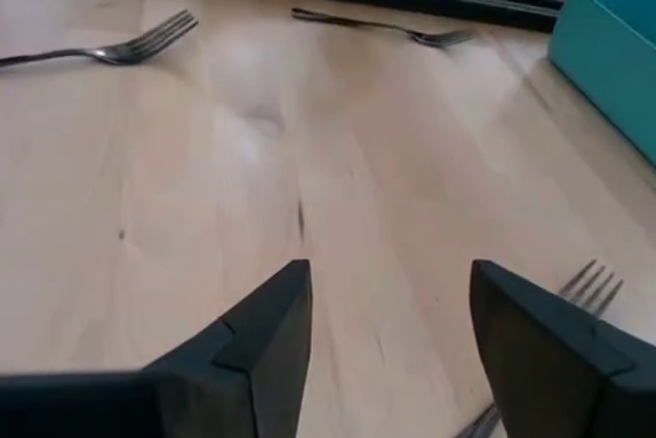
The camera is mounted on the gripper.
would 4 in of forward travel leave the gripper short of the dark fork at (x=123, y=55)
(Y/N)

Y

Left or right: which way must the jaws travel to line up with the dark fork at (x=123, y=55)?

left

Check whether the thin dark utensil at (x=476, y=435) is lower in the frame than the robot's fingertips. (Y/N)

Y

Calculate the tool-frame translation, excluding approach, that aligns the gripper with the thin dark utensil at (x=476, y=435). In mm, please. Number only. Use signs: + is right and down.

[43, 100]

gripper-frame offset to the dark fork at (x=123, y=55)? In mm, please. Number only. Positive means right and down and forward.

[-162, -41, 236]

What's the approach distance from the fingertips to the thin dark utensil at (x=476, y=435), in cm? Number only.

5.2

